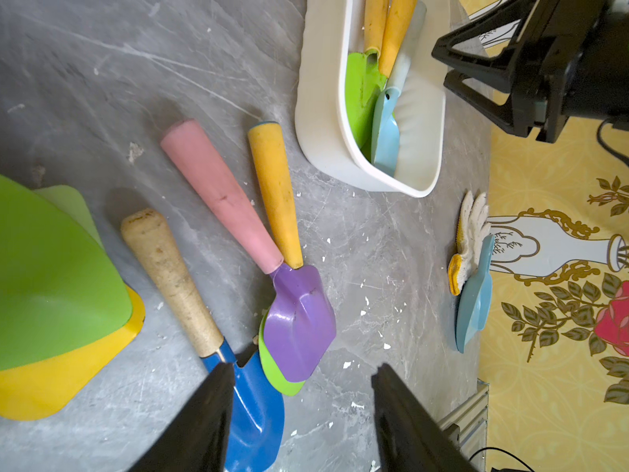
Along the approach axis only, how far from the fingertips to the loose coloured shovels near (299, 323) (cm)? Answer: Roughly 8.2 centimeters
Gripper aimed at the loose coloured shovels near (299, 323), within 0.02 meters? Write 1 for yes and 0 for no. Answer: 0
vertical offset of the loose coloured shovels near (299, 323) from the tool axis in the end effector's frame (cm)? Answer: Down by 5.8 centimeters
